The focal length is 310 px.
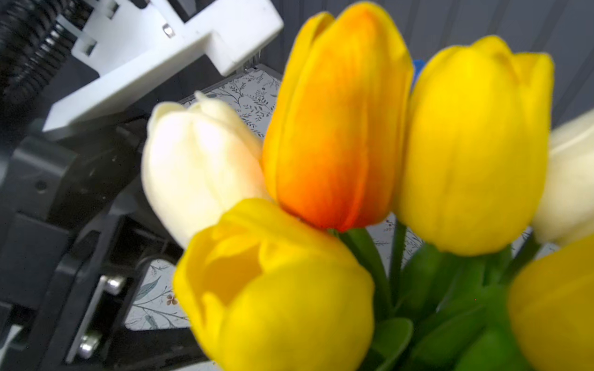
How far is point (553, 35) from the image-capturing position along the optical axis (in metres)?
0.352

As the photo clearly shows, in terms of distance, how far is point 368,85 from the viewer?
0.195ft

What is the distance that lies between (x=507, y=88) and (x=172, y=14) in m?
0.106

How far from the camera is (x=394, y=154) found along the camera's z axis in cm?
7.0

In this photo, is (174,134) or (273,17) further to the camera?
(273,17)

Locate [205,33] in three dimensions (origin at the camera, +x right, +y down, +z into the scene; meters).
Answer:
(-0.032, -0.050, 0.111)

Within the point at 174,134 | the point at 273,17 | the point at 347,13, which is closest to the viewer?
the point at 347,13

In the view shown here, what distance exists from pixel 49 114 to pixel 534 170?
14.0 centimetres

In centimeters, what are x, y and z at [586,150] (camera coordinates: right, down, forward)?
(6.6, -0.8, 6.9)

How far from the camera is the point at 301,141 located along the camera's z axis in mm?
66

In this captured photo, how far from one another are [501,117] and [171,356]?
0.113 metres

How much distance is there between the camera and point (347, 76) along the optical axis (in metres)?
0.059

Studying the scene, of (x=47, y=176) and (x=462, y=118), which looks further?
(x=47, y=176)

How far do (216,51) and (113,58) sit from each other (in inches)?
1.58

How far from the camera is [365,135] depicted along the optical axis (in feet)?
0.210

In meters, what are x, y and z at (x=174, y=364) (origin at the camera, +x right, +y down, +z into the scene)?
(-0.040, 0.055, 0.107)

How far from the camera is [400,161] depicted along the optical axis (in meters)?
0.072

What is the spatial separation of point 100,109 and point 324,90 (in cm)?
9.1

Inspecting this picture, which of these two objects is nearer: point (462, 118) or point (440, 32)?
point (462, 118)

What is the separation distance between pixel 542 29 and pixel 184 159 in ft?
1.495

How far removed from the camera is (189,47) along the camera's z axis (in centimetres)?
11.2

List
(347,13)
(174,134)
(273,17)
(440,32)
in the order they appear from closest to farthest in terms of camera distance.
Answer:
(347,13), (174,134), (273,17), (440,32)

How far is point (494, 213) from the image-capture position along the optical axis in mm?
69
